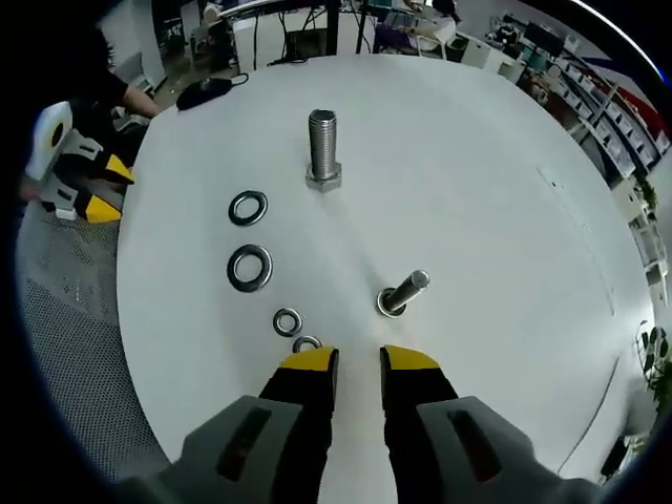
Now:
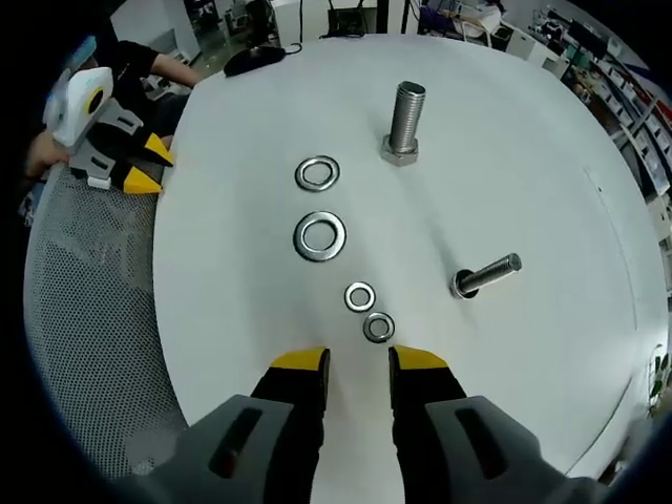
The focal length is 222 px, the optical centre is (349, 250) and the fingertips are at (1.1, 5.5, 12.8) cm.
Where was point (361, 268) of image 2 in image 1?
[288, 295]
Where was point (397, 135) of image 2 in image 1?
[318, 163]
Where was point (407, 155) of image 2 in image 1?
[330, 181]
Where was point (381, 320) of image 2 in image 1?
[309, 342]
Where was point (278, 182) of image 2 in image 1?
[215, 218]
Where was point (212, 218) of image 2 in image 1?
[163, 255]
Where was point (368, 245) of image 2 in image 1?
[293, 272]
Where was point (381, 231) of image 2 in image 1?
[305, 258]
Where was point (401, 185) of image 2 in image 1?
[326, 211]
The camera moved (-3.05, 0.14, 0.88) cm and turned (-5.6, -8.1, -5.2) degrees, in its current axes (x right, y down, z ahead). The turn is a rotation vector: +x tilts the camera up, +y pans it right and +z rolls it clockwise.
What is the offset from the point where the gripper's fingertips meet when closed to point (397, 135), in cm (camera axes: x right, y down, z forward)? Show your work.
Match in image 1: (318, 163)
Lens distortion: too large to triangulate
Estimated depth: about 14.7 cm
Right of the camera: about 3.5 cm
Down from the camera: about -8.5 cm
Offset = (right, down, depth) - fingertips = (3.5, -8.5, 14.7) - (1.1, 5.5, 12.8) = (2.4, -14.0, 1.9) cm
Between the fingers? no
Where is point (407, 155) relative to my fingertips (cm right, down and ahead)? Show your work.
Match in image 1: (330, 181)
Lens distortion: too large to triangulate
Estimated depth: about 15.9 cm
Right of the camera: about 4.6 cm
Down from the camera: about -7.4 cm
Offset = (right, down, depth) - fingertips = (4.6, -7.4, 15.9) - (1.1, 5.5, 12.8) = (3.5, -12.9, 3.1) cm
Between the fingers? no
